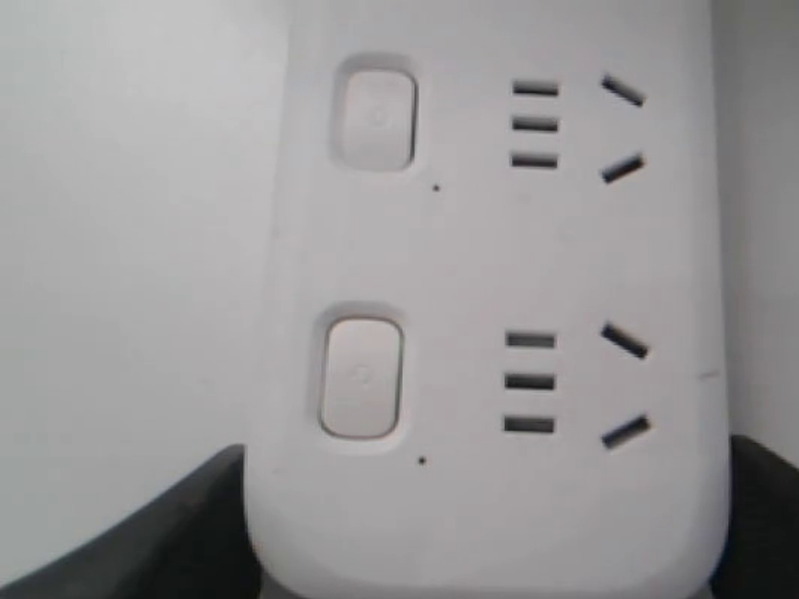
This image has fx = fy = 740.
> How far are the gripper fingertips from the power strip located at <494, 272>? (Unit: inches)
1.6 inches
